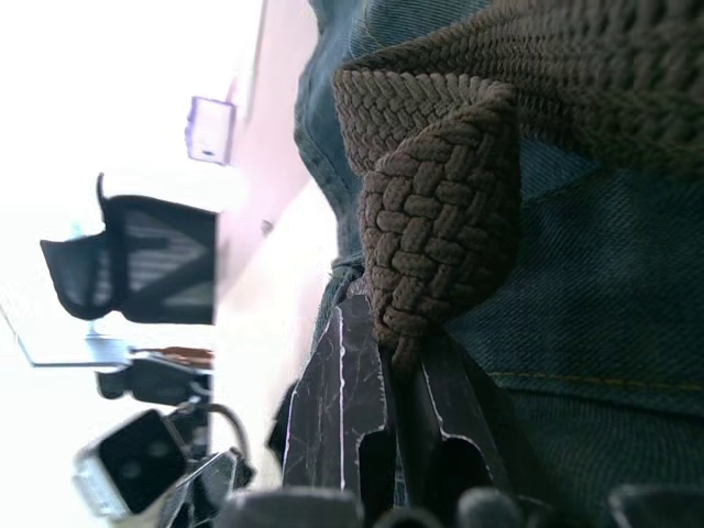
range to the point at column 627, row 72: 2.7 inches.
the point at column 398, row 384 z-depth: 2.7 inches.
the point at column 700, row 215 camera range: 3.0 inches.
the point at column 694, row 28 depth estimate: 2.4 inches.
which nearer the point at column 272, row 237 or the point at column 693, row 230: The point at column 693, row 230.
